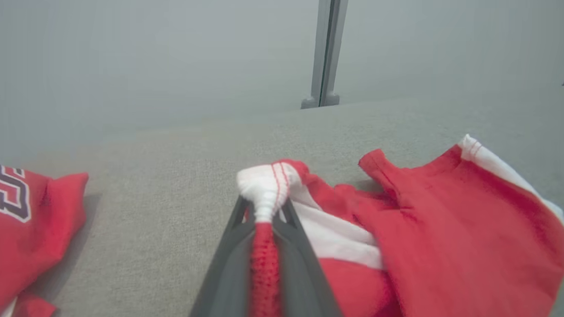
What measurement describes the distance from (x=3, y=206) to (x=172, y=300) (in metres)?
0.127

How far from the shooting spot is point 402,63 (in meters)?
0.706

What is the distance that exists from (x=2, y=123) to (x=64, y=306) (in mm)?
609

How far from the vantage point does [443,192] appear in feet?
0.682

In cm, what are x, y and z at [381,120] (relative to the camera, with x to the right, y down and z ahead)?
(13.0, -5.0, 34.3)

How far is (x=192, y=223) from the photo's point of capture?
205 mm

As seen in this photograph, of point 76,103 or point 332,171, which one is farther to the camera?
point 76,103

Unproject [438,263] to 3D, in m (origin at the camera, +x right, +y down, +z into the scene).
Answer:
(0.085, 0.057, 0.141)

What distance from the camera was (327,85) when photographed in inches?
27.14

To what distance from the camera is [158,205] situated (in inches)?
8.63

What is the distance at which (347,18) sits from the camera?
1.927 feet

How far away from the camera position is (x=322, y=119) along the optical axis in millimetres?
348

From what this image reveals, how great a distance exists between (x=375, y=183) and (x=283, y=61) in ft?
1.481

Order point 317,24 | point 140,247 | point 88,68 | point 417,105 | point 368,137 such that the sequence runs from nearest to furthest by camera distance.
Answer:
point 140,247 → point 368,137 → point 417,105 → point 88,68 → point 317,24

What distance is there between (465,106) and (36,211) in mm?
518

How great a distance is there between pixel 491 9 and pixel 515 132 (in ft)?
1.848

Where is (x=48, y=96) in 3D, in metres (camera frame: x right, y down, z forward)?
(-0.499, -0.132, 0.492)

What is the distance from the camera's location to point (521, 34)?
2.453ft

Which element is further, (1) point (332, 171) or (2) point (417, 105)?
(2) point (417, 105)

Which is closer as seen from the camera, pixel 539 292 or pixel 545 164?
pixel 539 292

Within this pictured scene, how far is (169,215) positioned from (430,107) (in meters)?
0.379

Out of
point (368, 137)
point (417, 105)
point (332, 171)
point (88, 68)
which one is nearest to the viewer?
point (332, 171)

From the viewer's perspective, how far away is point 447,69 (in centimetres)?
76.2
